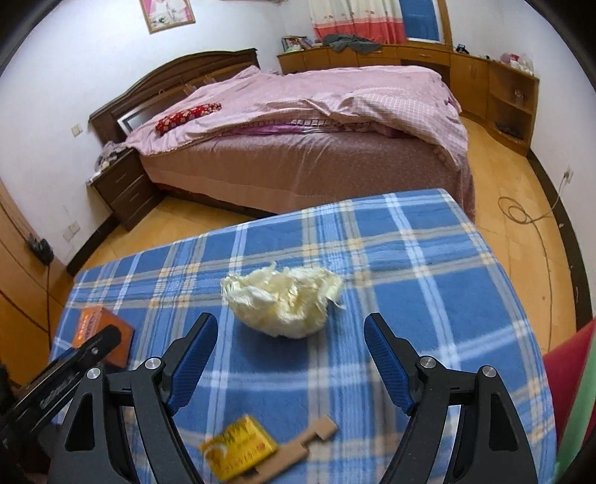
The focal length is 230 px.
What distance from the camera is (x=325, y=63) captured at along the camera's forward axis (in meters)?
2.15

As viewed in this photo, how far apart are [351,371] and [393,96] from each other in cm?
66.0

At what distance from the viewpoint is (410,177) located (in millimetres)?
520

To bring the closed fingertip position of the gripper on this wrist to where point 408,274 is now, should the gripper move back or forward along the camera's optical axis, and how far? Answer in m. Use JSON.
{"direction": "forward", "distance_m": 0.025}

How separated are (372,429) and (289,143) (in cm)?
73.0

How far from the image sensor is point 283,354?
0.455ft

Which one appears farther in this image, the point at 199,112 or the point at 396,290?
the point at 199,112

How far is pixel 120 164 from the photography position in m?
1.18

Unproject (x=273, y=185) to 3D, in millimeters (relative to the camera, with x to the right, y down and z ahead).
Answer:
(-69, -256, 828)

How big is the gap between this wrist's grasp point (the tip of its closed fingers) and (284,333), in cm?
1.2

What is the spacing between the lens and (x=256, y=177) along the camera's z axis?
839 mm

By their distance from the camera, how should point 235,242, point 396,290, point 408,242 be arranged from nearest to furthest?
point 396,290 → point 408,242 → point 235,242

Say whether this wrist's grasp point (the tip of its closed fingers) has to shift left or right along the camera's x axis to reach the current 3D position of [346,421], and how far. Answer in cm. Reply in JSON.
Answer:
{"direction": "right", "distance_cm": 2.9}

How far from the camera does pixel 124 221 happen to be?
1369 mm

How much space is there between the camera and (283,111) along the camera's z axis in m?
0.65

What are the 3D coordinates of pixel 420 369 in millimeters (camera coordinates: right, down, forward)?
(47, 42, 68)

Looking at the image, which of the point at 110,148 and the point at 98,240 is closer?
the point at 110,148

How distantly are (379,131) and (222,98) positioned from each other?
1.50 meters

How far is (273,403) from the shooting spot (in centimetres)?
11.8

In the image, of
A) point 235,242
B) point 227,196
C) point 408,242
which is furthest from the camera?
point 227,196

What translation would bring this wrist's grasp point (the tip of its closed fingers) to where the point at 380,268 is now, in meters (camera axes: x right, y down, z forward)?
(0.064, -0.026, 0.034)

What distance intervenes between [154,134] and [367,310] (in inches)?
66.20

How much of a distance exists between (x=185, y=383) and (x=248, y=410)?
0.07 m

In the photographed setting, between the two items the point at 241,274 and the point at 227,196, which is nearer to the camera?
the point at 241,274

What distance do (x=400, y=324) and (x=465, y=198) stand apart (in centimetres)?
56.1

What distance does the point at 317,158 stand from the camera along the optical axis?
641 millimetres

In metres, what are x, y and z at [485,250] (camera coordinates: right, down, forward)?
(0.165, -0.004, 0.147)
